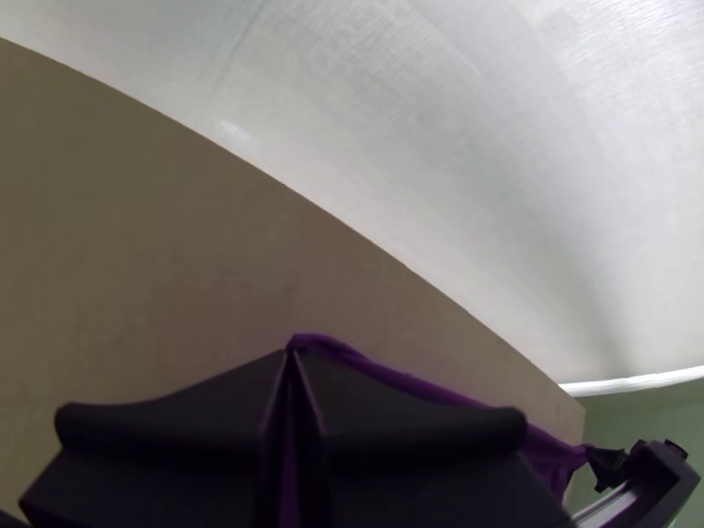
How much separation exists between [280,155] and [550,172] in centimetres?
25.1

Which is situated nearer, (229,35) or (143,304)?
(143,304)

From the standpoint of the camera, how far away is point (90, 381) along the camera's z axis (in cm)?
12.4

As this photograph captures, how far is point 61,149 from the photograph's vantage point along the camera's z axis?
0.440ft

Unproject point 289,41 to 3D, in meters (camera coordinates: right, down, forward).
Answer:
(-0.036, -0.155, 0.195)

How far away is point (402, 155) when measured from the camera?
28.1 centimetres

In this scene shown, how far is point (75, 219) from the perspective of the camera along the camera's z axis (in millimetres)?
136

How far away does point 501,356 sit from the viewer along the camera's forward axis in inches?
14.71

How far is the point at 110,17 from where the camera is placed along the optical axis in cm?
16.2

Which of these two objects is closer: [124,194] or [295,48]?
[124,194]

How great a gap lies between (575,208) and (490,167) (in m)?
0.105

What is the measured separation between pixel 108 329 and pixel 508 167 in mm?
311

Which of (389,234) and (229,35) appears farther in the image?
(389,234)

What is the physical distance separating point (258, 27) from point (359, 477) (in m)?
0.249

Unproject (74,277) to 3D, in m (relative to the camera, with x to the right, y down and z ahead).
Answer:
(-0.141, 0.006, 0.131)

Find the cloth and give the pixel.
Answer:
[419,384]

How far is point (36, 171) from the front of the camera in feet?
0.403

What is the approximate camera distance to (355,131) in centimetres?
26.5
